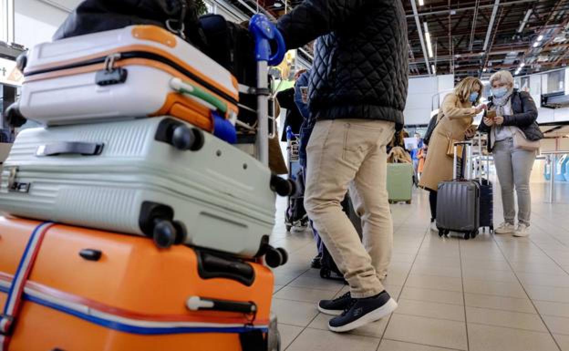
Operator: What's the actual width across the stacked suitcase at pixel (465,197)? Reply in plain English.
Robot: It's about 0.47 m across.
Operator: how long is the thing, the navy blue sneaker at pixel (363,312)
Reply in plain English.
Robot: Probably 0.28 m.
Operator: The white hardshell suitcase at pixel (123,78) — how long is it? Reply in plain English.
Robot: 0.60 m end to end.
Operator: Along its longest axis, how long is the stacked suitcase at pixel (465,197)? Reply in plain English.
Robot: Roughly 0.83 m at its longest.
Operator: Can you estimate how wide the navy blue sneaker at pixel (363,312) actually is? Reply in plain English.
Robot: I'd put it at 0.11 m.
